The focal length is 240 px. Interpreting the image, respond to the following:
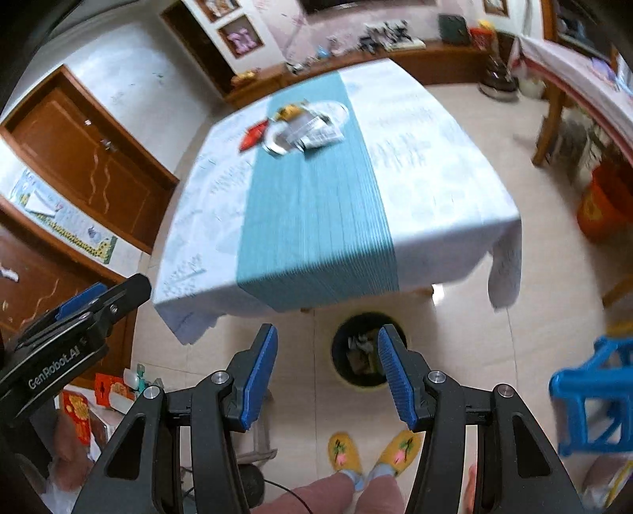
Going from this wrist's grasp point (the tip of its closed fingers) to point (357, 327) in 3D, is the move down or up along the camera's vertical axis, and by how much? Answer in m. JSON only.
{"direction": "down", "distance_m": 0.143}

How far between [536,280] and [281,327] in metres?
1.119

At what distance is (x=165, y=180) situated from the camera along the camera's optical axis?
6.345 feet

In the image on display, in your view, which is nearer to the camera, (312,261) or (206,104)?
(312,261)

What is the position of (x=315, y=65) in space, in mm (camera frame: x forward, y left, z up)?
(1476, 91, 1674)

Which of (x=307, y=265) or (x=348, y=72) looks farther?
(x=348, y=72)

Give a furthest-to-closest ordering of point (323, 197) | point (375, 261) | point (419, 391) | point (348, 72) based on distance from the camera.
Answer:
point (348, 72) → point (323, 197) → point (375, 261) → point (419, 391)

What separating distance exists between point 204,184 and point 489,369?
106.4 centimetres

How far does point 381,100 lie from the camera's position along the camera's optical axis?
0.435 m

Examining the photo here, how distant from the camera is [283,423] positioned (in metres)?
0.866

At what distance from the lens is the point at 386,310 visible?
683 mm

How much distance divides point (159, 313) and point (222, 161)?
40.1cm

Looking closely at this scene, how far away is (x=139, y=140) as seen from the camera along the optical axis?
1.589m

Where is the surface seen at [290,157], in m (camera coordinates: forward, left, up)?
(0.438, 0.071, 0.217)

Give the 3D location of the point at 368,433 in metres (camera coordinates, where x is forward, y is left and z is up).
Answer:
(0.749, -0.154, -0.608)

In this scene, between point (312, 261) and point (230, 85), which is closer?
point (312, 261)

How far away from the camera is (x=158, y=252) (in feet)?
5.573

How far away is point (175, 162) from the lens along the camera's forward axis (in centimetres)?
212.0

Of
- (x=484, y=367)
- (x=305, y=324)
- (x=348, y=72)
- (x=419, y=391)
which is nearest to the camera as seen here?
(x=419, y=391)

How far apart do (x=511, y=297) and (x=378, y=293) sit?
0.270 meters

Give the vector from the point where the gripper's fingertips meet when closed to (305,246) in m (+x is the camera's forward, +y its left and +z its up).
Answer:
(0.208, 0.030, 0.068)

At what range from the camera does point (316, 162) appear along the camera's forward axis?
40.6 centimetres

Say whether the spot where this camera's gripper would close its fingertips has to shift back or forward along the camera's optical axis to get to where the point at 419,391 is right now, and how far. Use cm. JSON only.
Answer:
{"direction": "back", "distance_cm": 5.9}

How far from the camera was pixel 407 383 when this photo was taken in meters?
0.075

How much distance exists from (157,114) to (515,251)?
3015mm

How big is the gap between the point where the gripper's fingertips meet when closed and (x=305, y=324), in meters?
0.907

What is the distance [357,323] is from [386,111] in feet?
1.918
